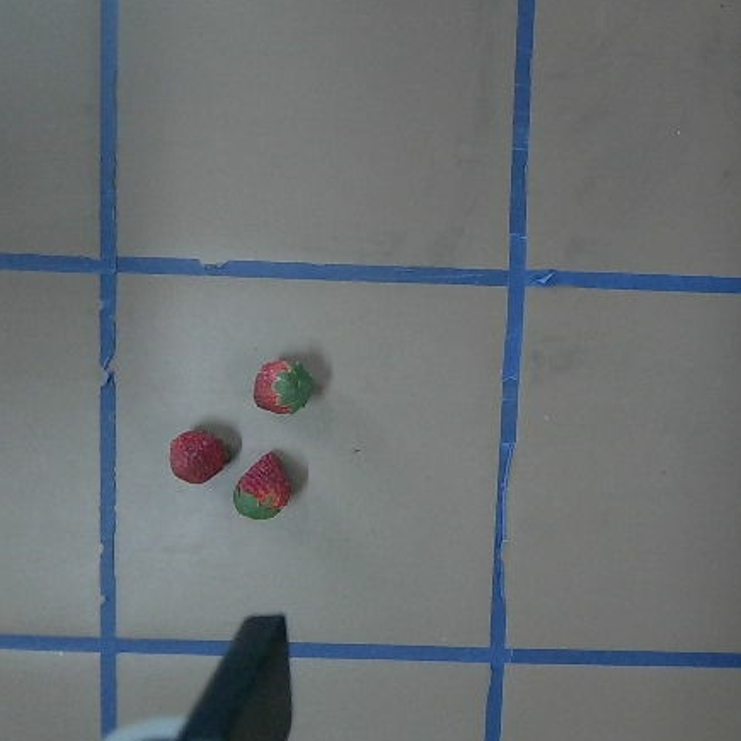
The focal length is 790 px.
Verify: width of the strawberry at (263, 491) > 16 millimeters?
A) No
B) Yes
B
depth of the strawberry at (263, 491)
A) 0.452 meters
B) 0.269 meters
A
